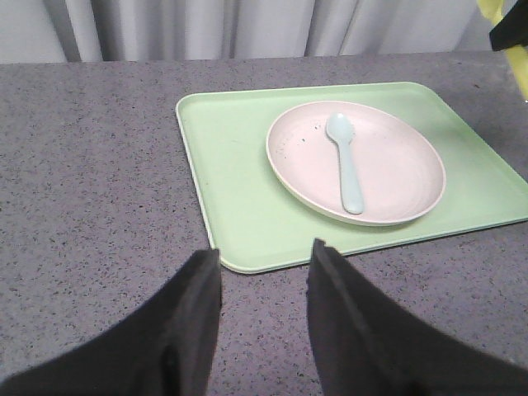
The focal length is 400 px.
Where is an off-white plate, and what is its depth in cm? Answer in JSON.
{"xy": [400, 171], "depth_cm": 46.9}
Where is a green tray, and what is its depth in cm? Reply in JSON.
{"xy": [262, 230], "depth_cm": 39.0}
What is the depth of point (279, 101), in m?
0.55
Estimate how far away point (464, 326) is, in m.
0.35
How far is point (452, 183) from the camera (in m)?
0.47
